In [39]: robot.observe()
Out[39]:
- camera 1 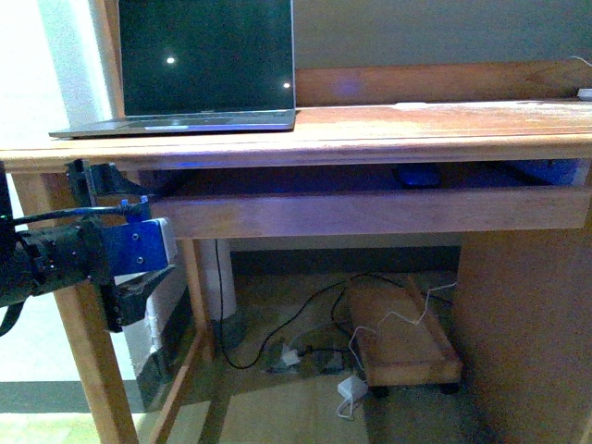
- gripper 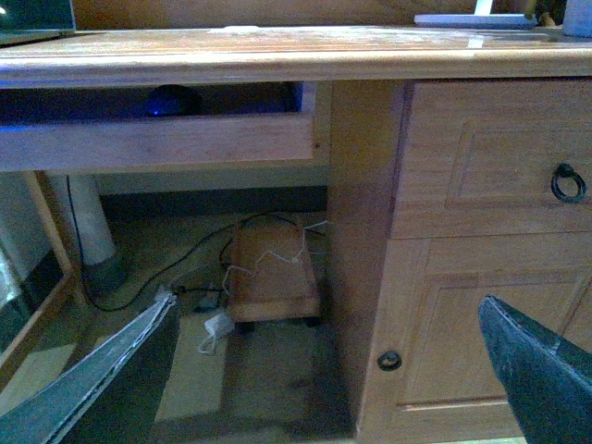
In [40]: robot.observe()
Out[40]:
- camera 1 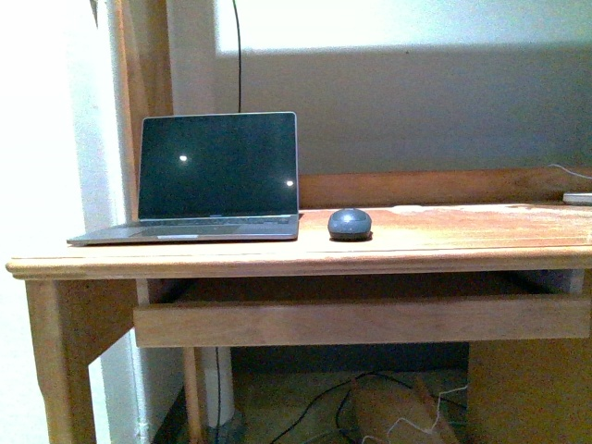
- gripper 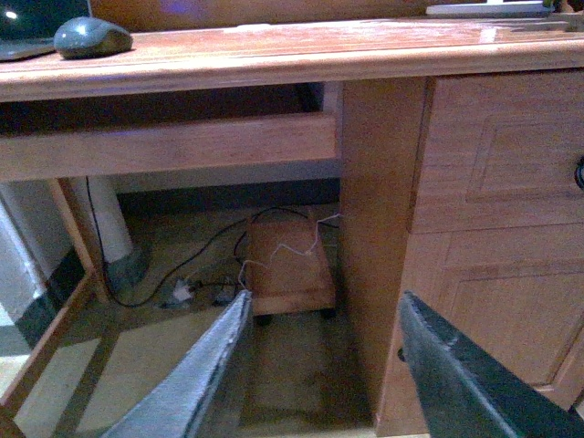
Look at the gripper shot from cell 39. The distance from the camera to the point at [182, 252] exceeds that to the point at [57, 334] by 34 cm.
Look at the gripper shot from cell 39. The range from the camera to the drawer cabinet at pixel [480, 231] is 47 cm.
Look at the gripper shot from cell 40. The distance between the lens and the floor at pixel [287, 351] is 94 cm.
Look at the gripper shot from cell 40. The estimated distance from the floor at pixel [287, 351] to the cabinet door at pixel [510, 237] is 63 cm.
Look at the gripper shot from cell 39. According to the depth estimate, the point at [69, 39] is 52 cm from the camera.
